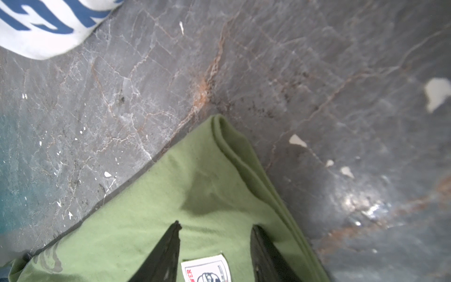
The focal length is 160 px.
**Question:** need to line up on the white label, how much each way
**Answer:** left: 0.5cm; down: 3.9cm

